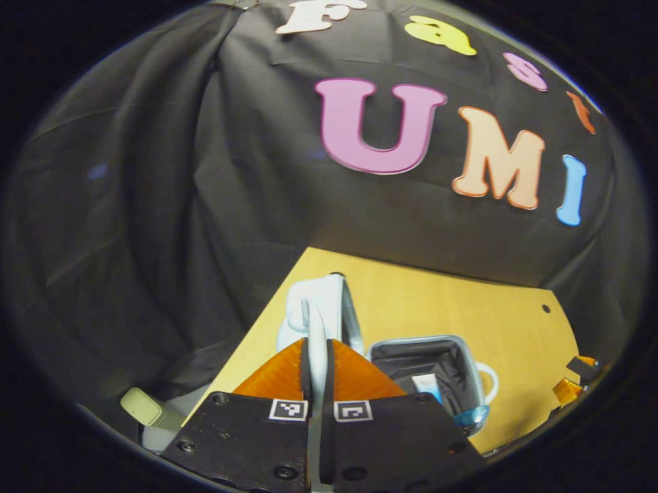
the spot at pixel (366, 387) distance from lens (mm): 77
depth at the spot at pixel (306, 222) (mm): 692
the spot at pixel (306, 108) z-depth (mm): 473
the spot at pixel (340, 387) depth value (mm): 77
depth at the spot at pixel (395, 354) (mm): 351
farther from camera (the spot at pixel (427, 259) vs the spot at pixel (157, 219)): spot at pixel (427, 259)
